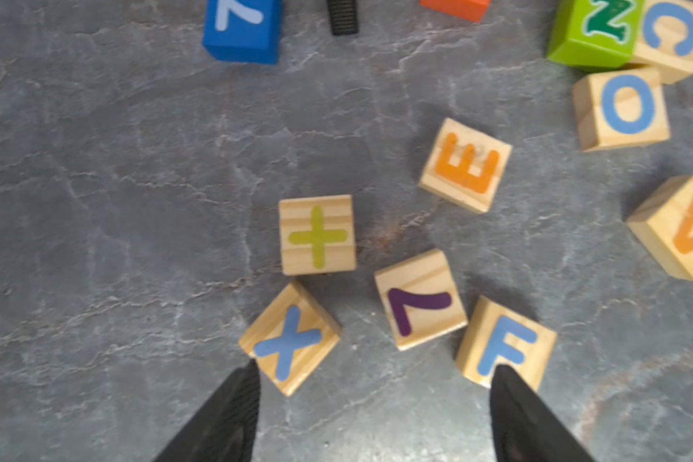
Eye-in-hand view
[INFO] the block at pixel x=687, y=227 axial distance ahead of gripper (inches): 2.4
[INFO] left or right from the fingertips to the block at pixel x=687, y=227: right
